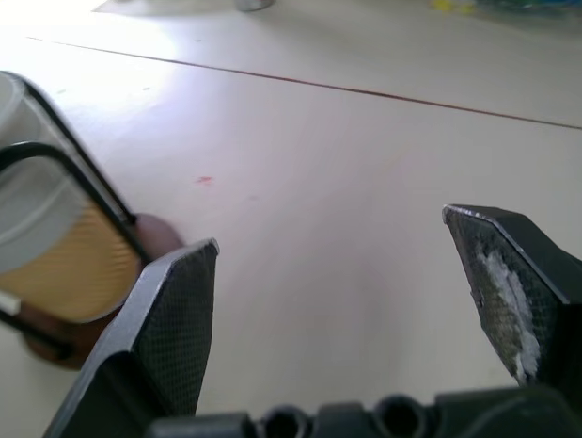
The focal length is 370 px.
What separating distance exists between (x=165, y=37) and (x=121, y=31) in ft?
0.194

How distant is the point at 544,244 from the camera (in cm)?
6.8

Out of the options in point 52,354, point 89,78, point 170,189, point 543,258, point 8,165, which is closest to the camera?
point 543,258

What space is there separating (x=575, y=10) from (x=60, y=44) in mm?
511

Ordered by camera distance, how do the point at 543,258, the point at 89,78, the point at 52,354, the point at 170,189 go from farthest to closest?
the point at 89,78
the point at 170,189
the point at 52,354
the point at 543,258

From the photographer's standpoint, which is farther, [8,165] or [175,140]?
[175,140]

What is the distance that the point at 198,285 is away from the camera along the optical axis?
0.087 metres

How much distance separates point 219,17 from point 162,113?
16.9 cm

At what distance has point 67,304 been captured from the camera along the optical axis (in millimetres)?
184

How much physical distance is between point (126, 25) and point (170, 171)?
10.32 inches

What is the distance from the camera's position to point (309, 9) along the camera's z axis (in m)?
0.404

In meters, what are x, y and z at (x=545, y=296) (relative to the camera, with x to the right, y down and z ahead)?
(0.042, 0.013, 0.061)

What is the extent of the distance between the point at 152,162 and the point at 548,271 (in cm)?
25.7

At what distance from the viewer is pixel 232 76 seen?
337mm

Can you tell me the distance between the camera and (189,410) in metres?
0.072

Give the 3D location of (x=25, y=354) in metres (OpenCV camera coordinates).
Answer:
(-0.131, 0.067, 0.179)

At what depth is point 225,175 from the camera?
259 mm

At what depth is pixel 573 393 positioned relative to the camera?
0.199 ft

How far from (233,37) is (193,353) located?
1.216ft

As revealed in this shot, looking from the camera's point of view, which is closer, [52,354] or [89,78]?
[52,354]

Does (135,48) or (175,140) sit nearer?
(175,140)

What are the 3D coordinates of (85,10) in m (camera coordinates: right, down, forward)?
(-0.252, -0.255, 0.448)

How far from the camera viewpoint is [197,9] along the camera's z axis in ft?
1.384
